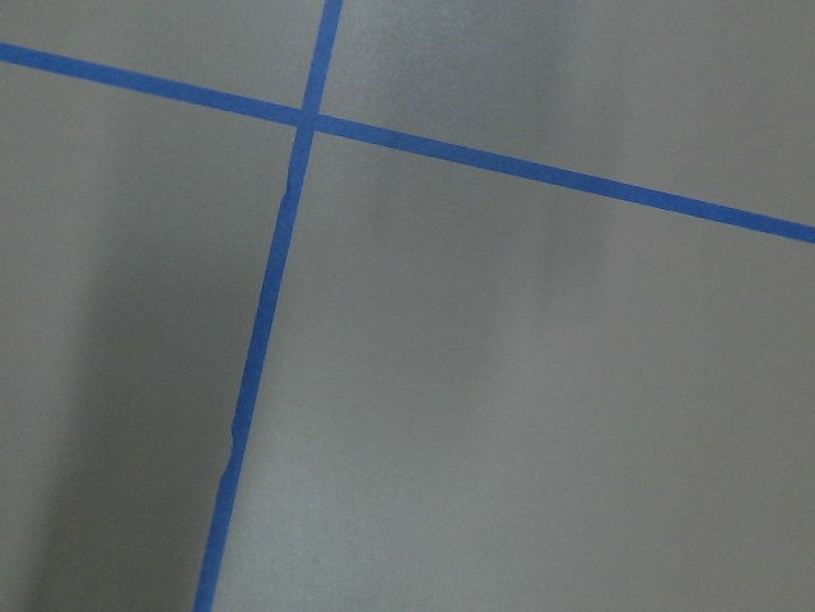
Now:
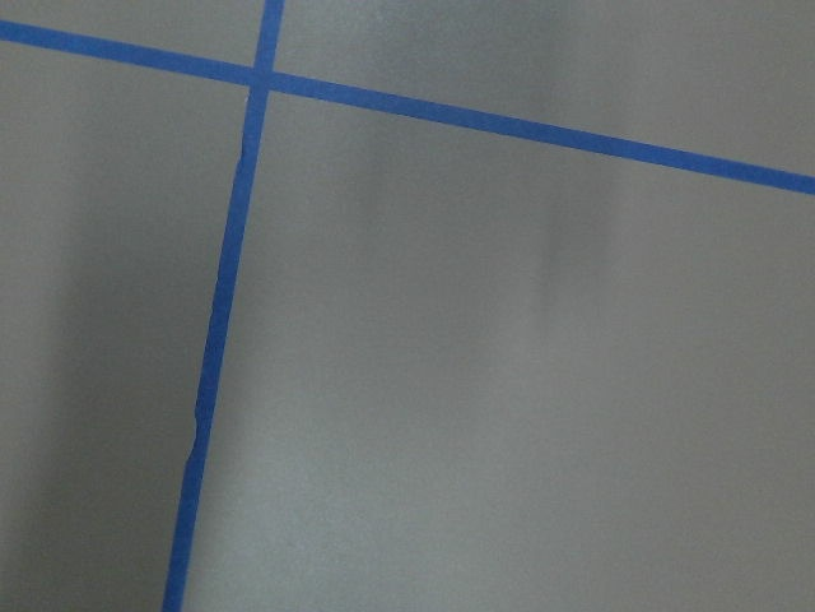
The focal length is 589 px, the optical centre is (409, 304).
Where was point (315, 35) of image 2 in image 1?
[358, 81]
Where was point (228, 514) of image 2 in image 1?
[258, 528]
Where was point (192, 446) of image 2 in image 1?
[227, 462]
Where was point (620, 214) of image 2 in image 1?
[636, 257]
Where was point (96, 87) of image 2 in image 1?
[154, 122]
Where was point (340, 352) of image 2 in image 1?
[370, 377]
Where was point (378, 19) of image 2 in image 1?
[417, 69]
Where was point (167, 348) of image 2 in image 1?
[208, 367]
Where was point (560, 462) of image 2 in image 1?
[574, 488]
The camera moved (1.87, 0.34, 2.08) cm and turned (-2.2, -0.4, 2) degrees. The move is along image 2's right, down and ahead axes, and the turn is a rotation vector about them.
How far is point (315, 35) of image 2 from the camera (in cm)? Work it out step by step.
Same point in image 1: (358, 81)
Lens distortion: small
Corrected for the turn = (358, 81) rotated by (2.2, 0.4, -2) degrees = (353, 57)
Shift in x = 353 − 315 = 38 px
Pixels from centre = 353 − 409 = -56 px
Depth = (focal length × move right − pixels from centre × move ahead) ÷ shift = (589 × 1.87 − (-56) × 2.08) ÷ 38 = (1101.43 − (-116.48)) ÷ 38 = 1217.91 ÷ 38 = 32.1 cm
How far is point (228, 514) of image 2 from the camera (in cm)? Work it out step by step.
Same point in image 1: (258, 528)
Lens distortion: small
Corrected for the turn = (258, 528) rotated by (2.2, 0.4, -2) degrees = (272, 507)
Shift in x = 272 − 228 = 44 px
Pixels from centre = 272 − 409 = -137 px
Depth = (focal length × move right − pixels from centre × move ahead) ÷ shift = (589 × 1.87 − (-137) × 2.08) ÷ 44 = (1101.43 − (-284.96)) ÷ 44 = 1386.39 ÷ 44 = 31.5 cm
